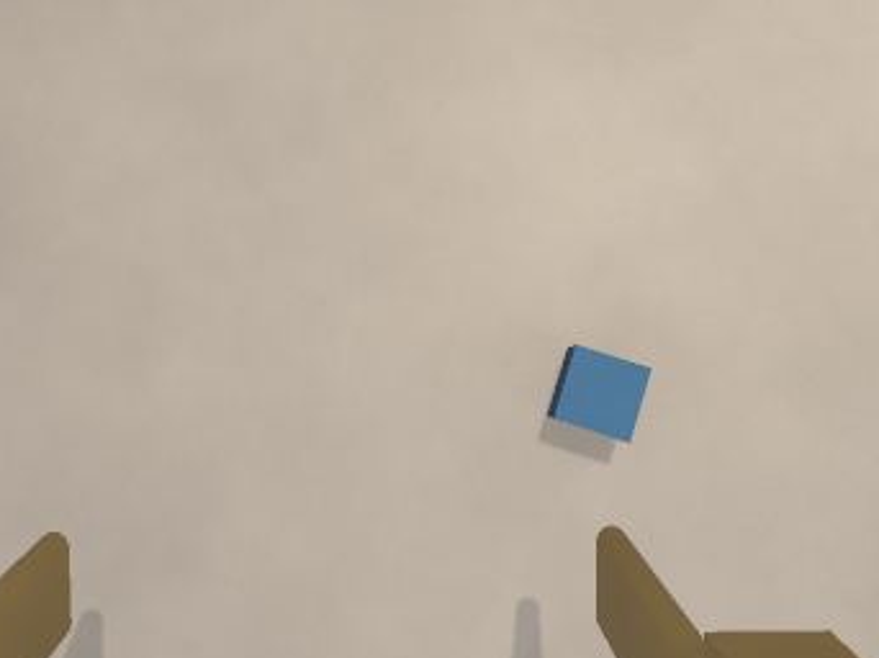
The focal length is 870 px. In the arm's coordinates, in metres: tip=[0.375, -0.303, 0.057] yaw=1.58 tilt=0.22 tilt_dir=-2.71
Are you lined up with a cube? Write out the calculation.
Cube: pixel (600, 391)
Going straight down, the gripper lands at: (375, 519)
Gap right in the image ≈ 0.057 m
Gap up in the image ≈ 0.033 m
Image right, in the arm's axes = (cos(yaw), sin(yaw)) = (cos(1.58), sin(1.58)) = (-0.009, 1.000)
Image up, in the arm's axes = (-sin(yaw), cos(yaw)) = (-1.000, -0.009)
Move = gap right · image right + gap up · image up = 0.057 · (-0.009, 1.000) + 0.033 · (-1.000, -0.009) = (-0.034, 0.057) m
New position = tip + move = (0.375, -0.303) + (-0.034, 0.057) = (0.341, -0.246) m
Distance to move = √((-0.034)² + 0.057²) = 0.066 m
Lined up (within 0.02 m)? 0.066 ≥ 0.02, so no
